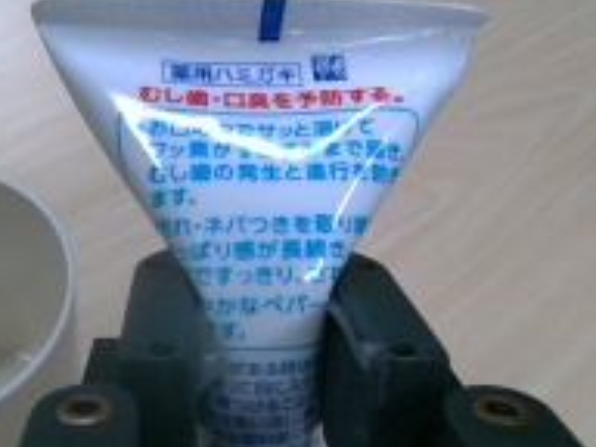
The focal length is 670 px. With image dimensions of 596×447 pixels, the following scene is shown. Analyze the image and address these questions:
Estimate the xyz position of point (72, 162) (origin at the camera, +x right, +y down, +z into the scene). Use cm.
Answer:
(-10.4, -2.8, 30.1)

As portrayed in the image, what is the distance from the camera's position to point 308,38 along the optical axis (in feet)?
0.302

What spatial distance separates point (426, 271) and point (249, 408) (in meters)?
0.228

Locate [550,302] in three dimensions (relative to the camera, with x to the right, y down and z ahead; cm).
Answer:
(10.8, 3.5, 31.2)

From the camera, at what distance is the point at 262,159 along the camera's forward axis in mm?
88

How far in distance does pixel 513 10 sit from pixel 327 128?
1.296 feet

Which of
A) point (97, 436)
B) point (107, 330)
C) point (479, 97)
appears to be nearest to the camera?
point (97, 436)

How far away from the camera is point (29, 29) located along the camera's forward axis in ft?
1.149

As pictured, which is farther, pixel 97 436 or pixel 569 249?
pixel 569 249

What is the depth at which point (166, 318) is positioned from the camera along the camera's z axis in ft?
0.264

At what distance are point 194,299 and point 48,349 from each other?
7.2 centimetres

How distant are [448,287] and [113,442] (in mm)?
256

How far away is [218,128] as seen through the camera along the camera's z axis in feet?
0.286

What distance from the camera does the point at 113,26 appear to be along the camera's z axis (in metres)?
0.088

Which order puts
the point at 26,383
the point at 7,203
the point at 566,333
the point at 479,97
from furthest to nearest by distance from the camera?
the point at 479,97 → the point at 566,333 → the point at 7,203 → the point at 26,383

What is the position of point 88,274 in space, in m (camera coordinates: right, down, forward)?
(-0.086, 0.021, 0.268)

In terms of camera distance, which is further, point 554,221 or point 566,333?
point 554,221

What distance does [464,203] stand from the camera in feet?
1.106

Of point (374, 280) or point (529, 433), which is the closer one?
point (529, 433)

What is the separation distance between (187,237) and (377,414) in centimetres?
3.2

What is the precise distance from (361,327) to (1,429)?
0.101 m

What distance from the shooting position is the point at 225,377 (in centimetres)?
8.7

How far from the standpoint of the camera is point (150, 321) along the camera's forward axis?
7.9 cm
